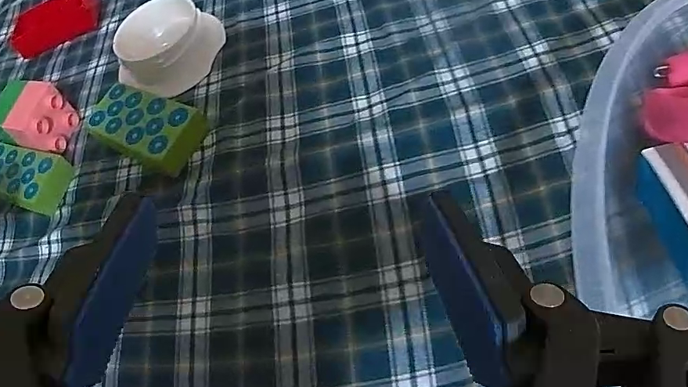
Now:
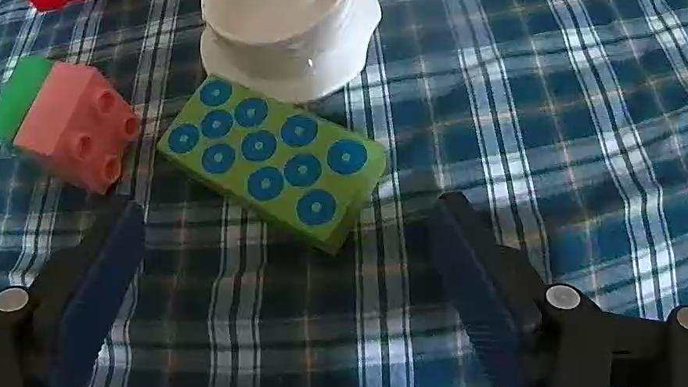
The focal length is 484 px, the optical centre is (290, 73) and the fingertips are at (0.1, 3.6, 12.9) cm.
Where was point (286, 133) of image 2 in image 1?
[149, 108]
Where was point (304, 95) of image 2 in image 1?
[172, 91]
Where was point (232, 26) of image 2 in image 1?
[126, 52]
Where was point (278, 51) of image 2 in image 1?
[152, 65]
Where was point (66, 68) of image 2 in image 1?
[34, 84]
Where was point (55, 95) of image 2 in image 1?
[27, 99]
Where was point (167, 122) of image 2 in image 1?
[91, 112]
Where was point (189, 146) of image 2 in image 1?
[99, 122]
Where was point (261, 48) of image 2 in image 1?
[140, 63]
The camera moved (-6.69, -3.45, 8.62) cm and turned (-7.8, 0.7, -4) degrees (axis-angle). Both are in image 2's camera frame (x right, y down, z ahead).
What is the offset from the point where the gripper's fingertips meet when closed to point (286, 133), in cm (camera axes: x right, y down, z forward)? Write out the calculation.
In image 1: (149, 108)
Lens distortion: small
Corrected for the turn = (149, 108) rotated by (7.8, -0.7, 4) degrees = (143, 32)
Shift in x = 143 - 286 = -143 px
Pixels from centre = 143 - 290 = -147 px
Depth = (focal length · move right - pixels from centre · move ahead) / shift = (484 · (-6.69) - (-147) · 8.62) / (-143) = (-3237.96 - (-1267.14)) / (-143) = -1970.82 / (-143) = 13.8 cm
Right of the camera = (x - centre x) · depth / focal length = (286 - 290) · 13.8 / 484 = -0.1 cm
Down from the camera = (y - centre y) · depth / focal length = (133 - 73) · 13.8 / 484 = 1.7 cm
Offset = (right, down, depth) - fingertips = (-0.1, 1.7, 13.8) - (0.1, 3.6, 12.9) = (-0.2, -1.9, 0.9) cm
Between the fingers? maybe
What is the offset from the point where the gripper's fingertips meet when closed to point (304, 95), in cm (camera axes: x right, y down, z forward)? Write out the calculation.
In image 1: (172, 91)
Lens distortion: small
Corrected for the turn = (172, 91) rotated by (7.8, -0.7, 4) degrees = (166, 16)
Shift in x = 166 - 304 = -138 px
Pixels from centre = 166 - 290 = -124 px
Depth = (focal length · move right - pixels from centre · move ahead) / shift = (484 · (-6.69) - (-124) · 8.62) / (-138) = (-3237.96 - (-1068.88)) / (-138) = -2169.08 / (-138) = 15.7 cm
Right of the camera = (x - centre x) · depth / focal length = (304 - 290) · 15.7 / 484 = 0.5 cm
Down from the camera = (y - centre y) · depth / focal length = (95 - 73) · 15.7 / 484 = 0.7 cm
Offset = (right, down, depth) - fingertips = (0.5, 0.7, 15.7) - (0.1, 3.6, 12.9) = (0.4, -2.9, 2.8) cm
Between the fingers? no
